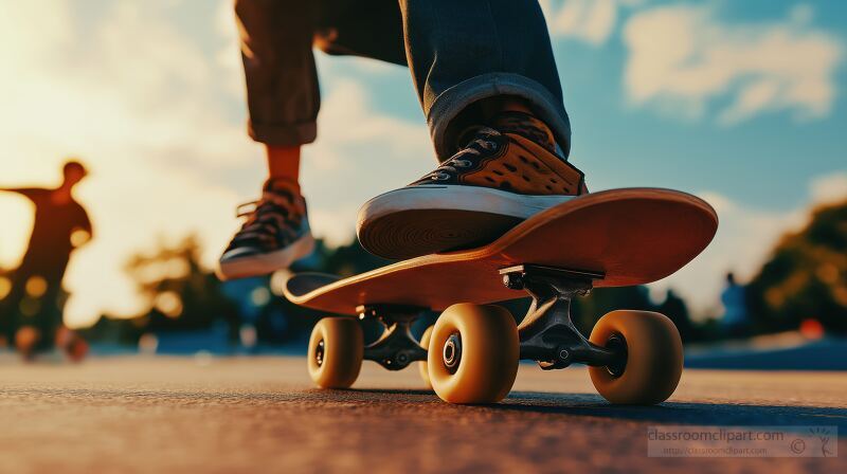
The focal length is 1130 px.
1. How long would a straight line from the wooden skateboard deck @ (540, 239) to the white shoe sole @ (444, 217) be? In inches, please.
2.7
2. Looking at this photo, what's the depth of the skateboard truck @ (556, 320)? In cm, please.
82.0
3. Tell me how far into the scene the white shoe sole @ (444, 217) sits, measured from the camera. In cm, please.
78.8
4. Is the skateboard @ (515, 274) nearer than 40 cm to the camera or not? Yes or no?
No
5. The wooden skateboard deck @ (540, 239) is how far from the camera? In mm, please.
779
